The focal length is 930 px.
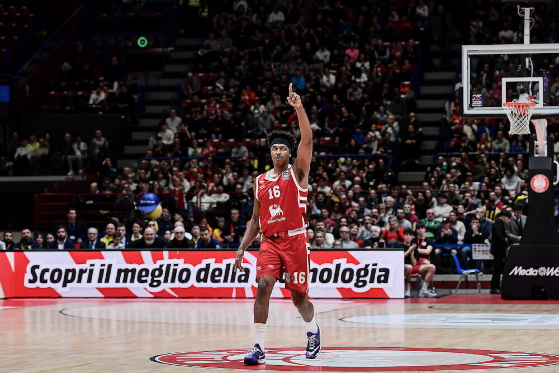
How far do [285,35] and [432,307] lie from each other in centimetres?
1433

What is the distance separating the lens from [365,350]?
936 centimetres

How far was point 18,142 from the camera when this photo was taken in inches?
1033

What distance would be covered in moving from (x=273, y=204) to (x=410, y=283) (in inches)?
405

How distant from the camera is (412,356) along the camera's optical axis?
8.78m

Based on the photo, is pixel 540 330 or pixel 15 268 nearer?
pixel 540 330

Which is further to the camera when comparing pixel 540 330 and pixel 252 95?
pixel 252 95

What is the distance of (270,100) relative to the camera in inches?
1022

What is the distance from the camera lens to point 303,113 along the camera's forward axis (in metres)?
8.42

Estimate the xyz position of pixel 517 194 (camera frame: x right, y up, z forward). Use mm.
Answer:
(5159, -181, 20078)

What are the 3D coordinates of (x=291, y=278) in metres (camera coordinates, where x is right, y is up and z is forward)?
(0.11, -0.85, 8.57)

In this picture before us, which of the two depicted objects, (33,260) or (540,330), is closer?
(540,330)

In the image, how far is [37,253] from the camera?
18.3 m

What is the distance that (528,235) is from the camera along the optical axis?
16.5 metres

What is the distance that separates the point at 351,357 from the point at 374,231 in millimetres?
10092

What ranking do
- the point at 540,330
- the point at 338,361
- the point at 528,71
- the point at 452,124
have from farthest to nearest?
1. the point at 452,124
2. the point at 528,71
3. the point at 540,330
4. the point at 338,361

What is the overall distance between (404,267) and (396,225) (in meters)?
1.67

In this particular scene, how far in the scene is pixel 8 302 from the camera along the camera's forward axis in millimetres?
17250

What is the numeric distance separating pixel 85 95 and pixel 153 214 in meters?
7.72

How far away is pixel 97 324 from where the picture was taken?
12.7 metres

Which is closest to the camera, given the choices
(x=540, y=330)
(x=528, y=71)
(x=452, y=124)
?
(x=540, y=330)

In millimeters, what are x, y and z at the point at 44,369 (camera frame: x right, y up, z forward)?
(-2042, -1588, 8062)

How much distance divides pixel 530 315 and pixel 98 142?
15.7 metres
